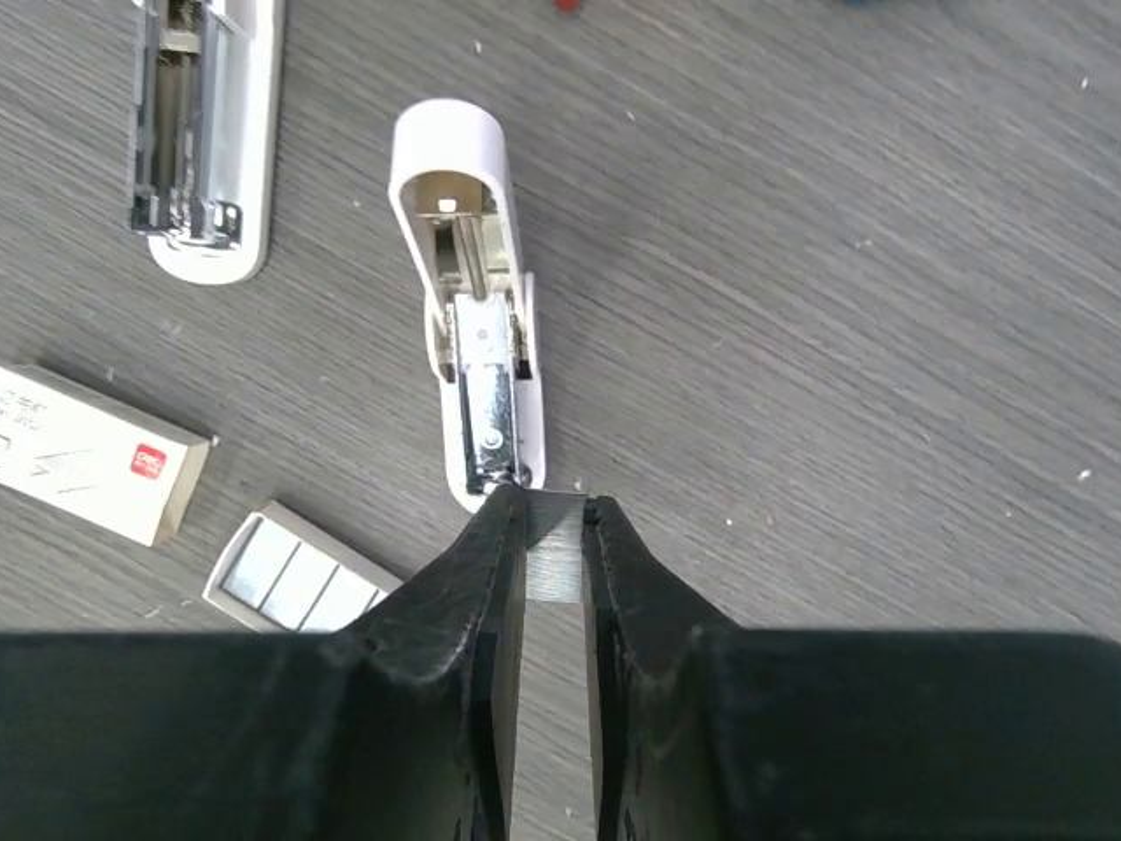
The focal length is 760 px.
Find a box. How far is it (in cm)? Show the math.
Position in the image: (62, 445)
Edges: (59, 507), (106, 396)
Apparent size = sqrt((106 - 59)**2 + (507 - 396)**2) = 121 px
Physical size ~ 3.2 cm
Depth = focal length * physical size / apparent size = 760 * 3.2 / 121 = 20.1 cm
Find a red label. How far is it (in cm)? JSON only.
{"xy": [149, 459], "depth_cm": 20.0}
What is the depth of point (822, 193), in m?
0.207
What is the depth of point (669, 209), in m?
0.207
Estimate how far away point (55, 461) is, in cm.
20.0
